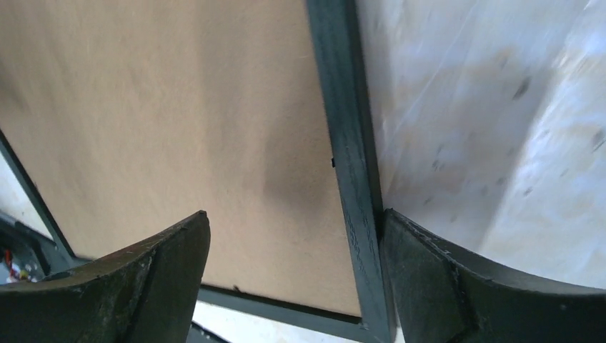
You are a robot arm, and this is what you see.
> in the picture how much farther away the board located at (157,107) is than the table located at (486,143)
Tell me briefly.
Roughly 6.7 centimetres.
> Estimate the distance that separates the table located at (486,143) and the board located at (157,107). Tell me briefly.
Estimated: 17.5 centimetres.
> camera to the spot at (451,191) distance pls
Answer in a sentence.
The spot at (451,191) sits about 13.2 centimetres away.
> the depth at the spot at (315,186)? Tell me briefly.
15.9 centimetres.
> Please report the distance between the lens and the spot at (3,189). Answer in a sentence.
That's 36.1 centimetres.
